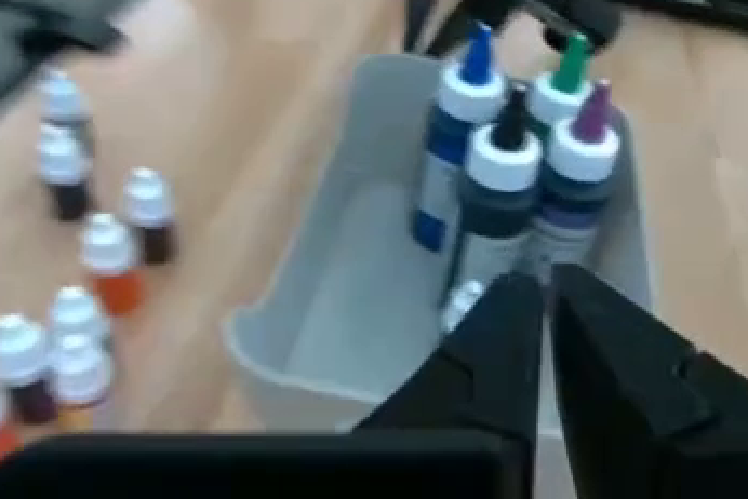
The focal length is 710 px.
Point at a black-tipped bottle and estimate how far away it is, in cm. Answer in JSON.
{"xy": [500, 167], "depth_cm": 26.8}
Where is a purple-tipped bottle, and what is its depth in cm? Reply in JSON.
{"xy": [576, 180], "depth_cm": 28.4}
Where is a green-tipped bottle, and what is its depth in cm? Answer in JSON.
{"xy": [563, 89], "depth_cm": 30.6}
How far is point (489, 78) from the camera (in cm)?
30.3
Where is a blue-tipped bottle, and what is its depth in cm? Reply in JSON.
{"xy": [470, 93], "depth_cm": 29.9}
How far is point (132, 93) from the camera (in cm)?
41.8
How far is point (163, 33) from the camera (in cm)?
47.4
